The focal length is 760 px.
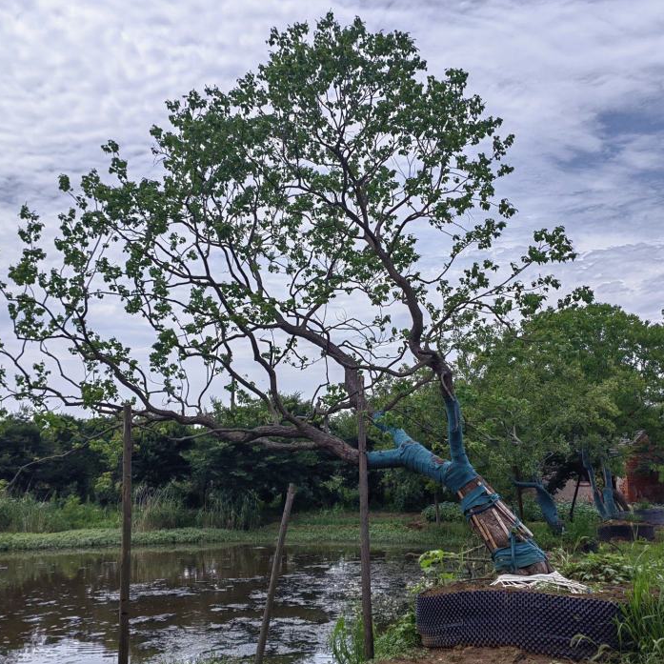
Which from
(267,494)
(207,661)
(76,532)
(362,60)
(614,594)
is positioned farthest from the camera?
(267,494)

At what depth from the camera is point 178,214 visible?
932 cm

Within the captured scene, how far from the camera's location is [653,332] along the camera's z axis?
20.3m

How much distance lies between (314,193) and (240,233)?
1.12 m

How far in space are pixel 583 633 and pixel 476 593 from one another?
74cm

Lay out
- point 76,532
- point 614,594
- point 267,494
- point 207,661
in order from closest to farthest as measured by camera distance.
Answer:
point 614,594 → point 207,661 → point 76,532 → point 267,494

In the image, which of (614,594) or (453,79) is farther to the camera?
(453,79)

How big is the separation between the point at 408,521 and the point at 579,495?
9032mm

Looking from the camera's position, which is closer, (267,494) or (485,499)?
(485,499)

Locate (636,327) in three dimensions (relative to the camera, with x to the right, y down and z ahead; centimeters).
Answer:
(815, -13, 2023)

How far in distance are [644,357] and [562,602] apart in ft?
55.0

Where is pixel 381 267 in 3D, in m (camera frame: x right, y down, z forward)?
(0.62, -0.80, 9.45)

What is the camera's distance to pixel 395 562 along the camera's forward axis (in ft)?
51.6

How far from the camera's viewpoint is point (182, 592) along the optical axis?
12.6m

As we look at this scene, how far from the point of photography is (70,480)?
26.6m

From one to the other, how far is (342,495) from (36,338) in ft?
59.5

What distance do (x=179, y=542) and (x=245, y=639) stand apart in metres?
11.6

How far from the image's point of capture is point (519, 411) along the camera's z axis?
13.9 metres

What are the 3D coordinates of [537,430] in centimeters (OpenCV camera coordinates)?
(393, 187, 1448)

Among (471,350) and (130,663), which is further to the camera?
(471,350)

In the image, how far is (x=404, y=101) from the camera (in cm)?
871

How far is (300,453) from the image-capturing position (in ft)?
77.8

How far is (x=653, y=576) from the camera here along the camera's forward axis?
18.4 feet
